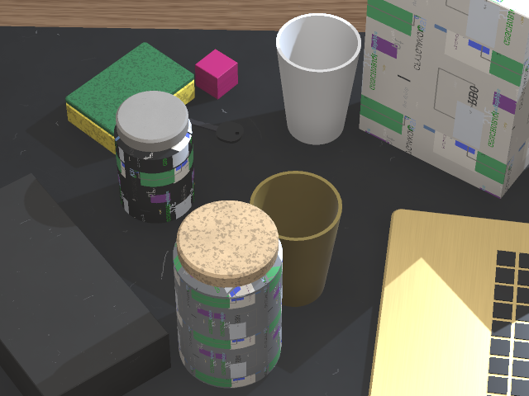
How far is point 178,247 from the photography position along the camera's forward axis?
1.25m

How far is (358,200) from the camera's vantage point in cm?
148.0

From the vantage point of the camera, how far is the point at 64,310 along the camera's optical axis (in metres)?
1.34

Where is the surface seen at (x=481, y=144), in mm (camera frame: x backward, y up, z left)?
(-1448, 47, -190)

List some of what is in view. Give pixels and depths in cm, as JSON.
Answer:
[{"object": "sponge", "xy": [122, 83], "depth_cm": 153.2}, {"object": "cup", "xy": [317, 89], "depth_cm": 145.8}]

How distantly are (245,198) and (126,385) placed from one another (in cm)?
23.2

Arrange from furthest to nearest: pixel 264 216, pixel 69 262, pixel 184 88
pixel 184 88, pixel 69 262, pixel 264 216

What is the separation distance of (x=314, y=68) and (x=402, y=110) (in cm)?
9.8

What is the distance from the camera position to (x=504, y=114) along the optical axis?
140.5 cm

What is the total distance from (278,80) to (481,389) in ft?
1.31

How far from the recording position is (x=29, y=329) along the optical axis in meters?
1.32

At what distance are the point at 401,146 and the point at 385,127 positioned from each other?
0.02 metres

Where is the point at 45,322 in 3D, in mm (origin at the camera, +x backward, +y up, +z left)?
(-1329, -101, 176)

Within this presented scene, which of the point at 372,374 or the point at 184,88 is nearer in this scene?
the point at 372,374

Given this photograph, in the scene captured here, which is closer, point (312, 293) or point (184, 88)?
point (312, 293)

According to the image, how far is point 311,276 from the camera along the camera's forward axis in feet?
4.48

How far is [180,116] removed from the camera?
139.7 cm

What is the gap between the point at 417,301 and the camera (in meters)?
1.39
